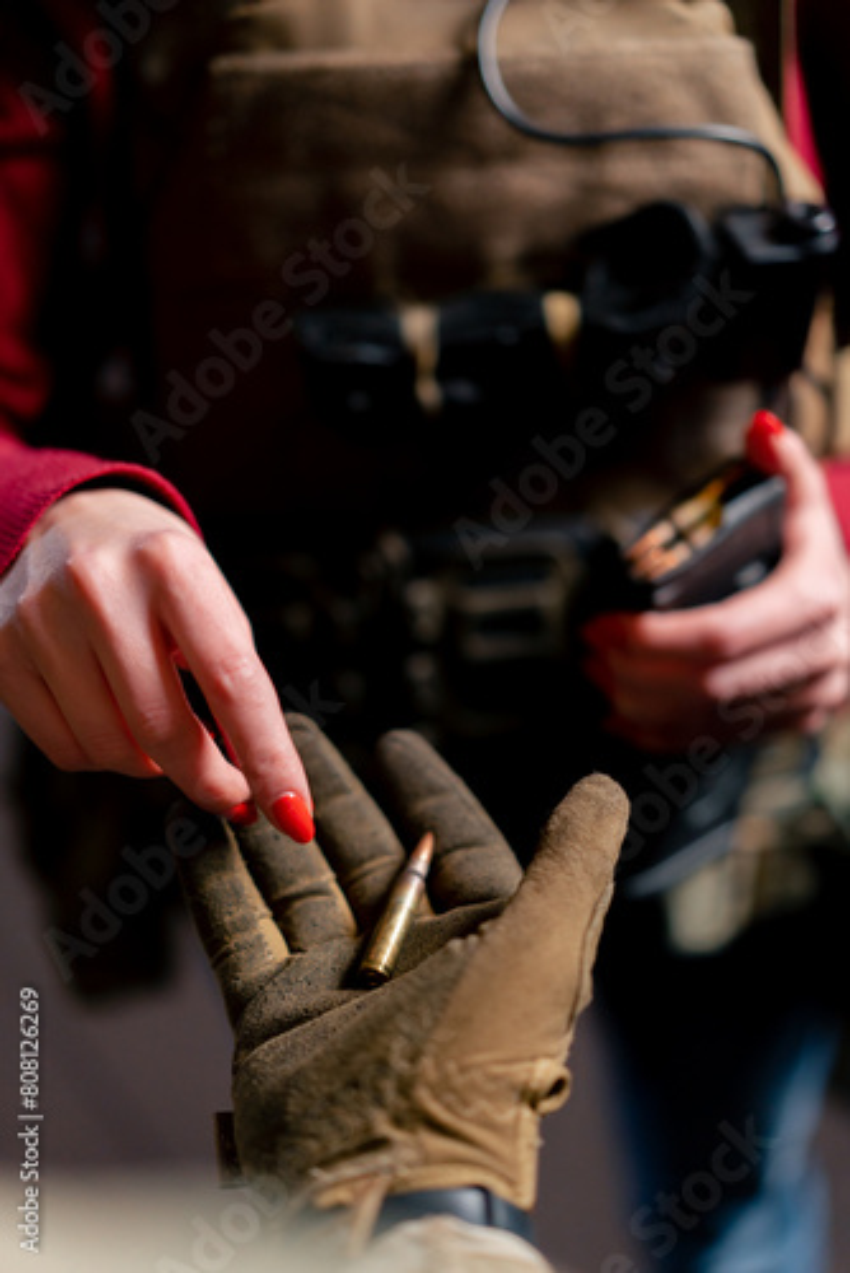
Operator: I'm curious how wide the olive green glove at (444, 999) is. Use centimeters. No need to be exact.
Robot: 11
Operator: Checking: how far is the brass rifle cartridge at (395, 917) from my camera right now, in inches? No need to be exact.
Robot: 20
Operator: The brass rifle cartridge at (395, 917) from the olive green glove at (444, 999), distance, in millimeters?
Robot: 63
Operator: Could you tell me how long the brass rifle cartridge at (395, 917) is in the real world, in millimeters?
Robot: 53
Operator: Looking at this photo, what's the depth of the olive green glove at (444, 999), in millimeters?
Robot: 443
